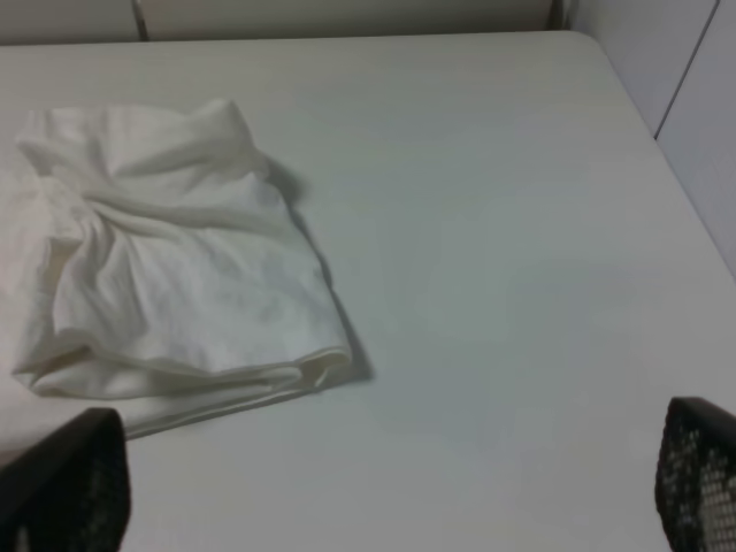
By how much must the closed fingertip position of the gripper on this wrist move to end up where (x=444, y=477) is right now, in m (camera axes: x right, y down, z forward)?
(0.039, 0.079, 0.266)

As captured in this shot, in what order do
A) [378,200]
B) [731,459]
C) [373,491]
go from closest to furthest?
[731,459] < [373,491] < [378,200]

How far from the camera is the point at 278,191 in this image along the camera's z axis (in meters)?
0.51

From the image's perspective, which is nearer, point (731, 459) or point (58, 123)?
point (731, 459)

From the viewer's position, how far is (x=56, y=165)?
459 mm

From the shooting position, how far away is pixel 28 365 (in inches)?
15.39

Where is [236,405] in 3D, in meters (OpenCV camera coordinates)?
(-0.077, 0.075, 0.414)

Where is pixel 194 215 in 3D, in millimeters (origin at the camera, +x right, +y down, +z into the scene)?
(-115, -44, 470)

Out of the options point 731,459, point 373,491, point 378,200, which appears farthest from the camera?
point 378,200

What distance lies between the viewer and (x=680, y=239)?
20.19 inches

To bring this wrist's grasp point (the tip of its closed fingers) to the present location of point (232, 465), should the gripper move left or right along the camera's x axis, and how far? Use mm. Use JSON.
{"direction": "left", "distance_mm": 79}

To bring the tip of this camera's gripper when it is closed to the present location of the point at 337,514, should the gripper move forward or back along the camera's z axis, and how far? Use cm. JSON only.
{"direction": "forward", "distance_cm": 25.1}

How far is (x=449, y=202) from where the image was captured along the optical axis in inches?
21.14

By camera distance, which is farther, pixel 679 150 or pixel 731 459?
pixel 679 150

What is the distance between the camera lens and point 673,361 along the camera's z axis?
44.0 cm

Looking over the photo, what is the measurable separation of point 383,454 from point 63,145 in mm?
286

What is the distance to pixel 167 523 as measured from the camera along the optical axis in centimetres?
36.6

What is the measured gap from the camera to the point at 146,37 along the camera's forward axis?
712 millimetres

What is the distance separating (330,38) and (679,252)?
39.3 centimetres

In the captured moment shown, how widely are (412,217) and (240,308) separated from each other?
155mm

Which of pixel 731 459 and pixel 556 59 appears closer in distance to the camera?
pixel 731 459

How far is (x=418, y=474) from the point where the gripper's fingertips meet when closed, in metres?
0.28

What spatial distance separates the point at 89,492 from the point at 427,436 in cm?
31.3

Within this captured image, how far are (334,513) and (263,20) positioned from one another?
52.5cm

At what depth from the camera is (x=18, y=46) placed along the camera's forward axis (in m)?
0.70

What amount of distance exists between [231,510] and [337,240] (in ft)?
0.69

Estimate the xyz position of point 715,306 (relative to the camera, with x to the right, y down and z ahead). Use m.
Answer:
(0.236, 0.018, 0.471)
